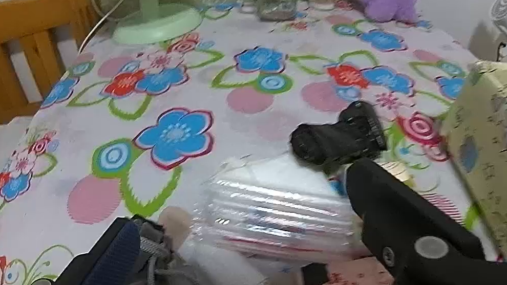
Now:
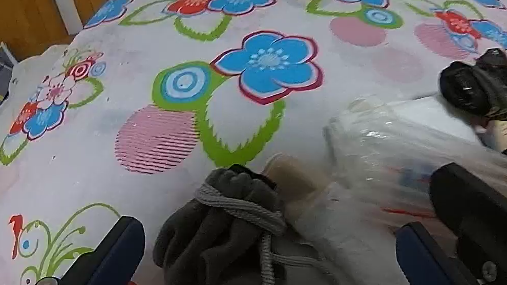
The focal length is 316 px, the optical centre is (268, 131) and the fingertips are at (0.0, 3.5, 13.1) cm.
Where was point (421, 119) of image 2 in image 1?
[269, 174]
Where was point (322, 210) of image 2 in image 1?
[193, 241]
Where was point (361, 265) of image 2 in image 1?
[218, 277]
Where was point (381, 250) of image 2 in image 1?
[232, 267]
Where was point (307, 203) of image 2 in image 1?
[184, 237]
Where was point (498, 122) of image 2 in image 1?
[346, 166]
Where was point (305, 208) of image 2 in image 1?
[183, 241]
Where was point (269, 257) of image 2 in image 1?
[152, 270]
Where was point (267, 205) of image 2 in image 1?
[153, 239]
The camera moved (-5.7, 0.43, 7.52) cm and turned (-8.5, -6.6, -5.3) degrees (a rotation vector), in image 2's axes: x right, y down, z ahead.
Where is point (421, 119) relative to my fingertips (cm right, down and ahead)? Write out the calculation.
In image 1: (269, 174)
Lens distortion: too large to triangulate
Estimated depth ≈ 16.2 cm
Right of the camera ≈ 8.5 cm
Down from the camera ≈ -0.6 cm
Offset = (right, down, depth) − fingertips = (8.5, -0.6, 16.2) − (0.0, 3.5, 13.1) = (8.5, -4.1, 3.1) cm
Between the fingers? no
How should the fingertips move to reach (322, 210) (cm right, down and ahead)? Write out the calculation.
In image 1: (193, 241)
Lens distortion: too large to triangulate
Estimated depth ≈ 14.2 cm
Right of the camera ≈ 2.5 cm
Down from the camera ≈ 3.7 cm
Offset = (right, down, depth) − fingertips = (2.5, 3.7, 14.2) − (0.0, 3.5, 13.1) = (2.5, 0.2, 1.1) cm
Between the fingers? maybe
